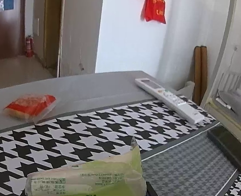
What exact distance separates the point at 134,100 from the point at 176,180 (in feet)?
0.673

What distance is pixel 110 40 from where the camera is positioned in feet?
4.324

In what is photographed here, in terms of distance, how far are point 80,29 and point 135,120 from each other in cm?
138.2

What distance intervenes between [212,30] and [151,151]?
2.483 meters

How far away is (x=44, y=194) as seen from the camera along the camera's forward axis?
0.261 feet

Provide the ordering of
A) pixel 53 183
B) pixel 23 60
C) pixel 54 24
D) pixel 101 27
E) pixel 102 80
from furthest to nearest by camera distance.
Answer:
pixel 23 60 > pixel 54 24 > pixel 101 27 > pixel 102 80 > pixel 53 183

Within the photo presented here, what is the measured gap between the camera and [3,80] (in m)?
2.033

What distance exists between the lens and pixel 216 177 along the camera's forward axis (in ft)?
0.721

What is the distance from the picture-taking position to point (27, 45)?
3.035m

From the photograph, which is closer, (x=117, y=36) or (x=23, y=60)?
(x=117, y=36)

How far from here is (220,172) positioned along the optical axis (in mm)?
232

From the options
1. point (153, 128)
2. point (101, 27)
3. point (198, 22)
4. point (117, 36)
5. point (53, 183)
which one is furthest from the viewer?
point (198, 22)

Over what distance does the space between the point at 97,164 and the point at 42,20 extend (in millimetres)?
2890

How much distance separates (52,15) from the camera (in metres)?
2.248

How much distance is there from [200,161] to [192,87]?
1.996 m

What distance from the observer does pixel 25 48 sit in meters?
3.079

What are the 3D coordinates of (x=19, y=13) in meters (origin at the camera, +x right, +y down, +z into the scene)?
(-1.864, -1.840, 2.780)

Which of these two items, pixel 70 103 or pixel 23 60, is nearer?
pixel 70 103

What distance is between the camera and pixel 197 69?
212.2cm

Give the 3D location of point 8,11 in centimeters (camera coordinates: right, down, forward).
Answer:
(-202.9, -188.3, 261.5)

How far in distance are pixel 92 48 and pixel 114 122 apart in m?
1.162

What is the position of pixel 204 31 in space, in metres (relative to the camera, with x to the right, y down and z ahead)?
(1.120, -0.920, 1.978)

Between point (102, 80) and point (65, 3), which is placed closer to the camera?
point (102, 80)
